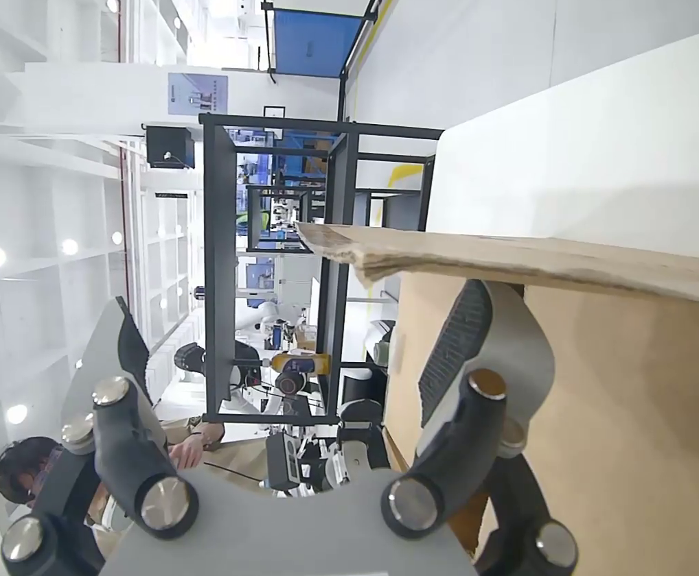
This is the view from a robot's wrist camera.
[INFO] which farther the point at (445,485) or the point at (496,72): the point at (496,72)
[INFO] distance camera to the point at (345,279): 82.8 cm
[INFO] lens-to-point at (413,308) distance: 34.3 cm
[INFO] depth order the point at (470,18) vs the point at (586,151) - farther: the point at (470,18)
